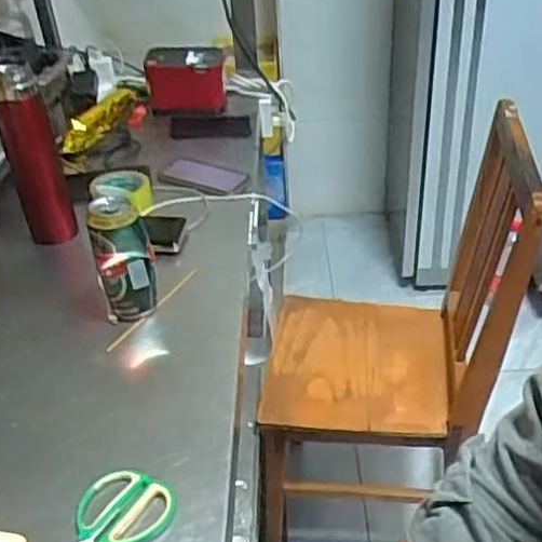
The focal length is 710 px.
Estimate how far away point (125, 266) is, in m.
0.935
